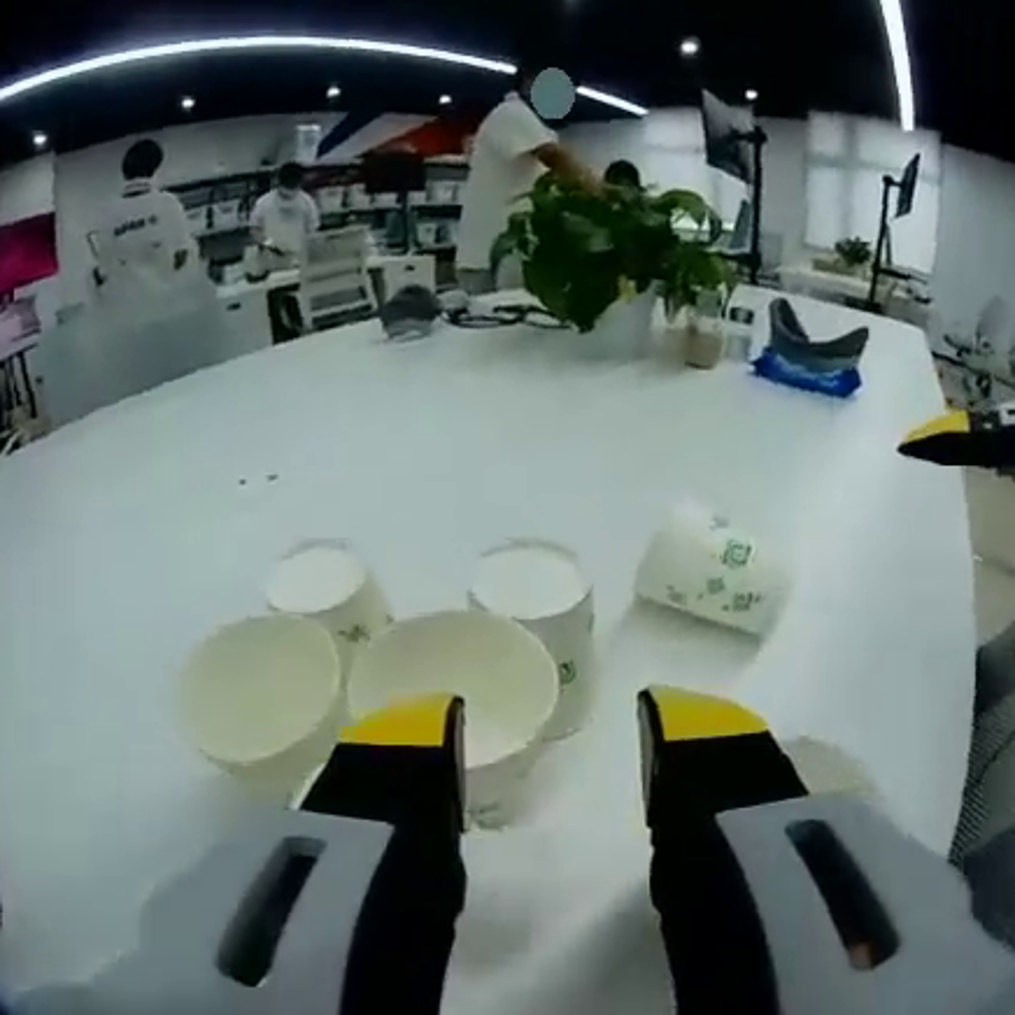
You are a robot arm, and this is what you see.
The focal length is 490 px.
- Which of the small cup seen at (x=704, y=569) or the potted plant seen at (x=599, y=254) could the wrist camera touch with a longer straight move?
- the potted plant
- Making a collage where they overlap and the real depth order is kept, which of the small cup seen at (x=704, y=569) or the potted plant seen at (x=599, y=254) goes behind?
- the potted plant
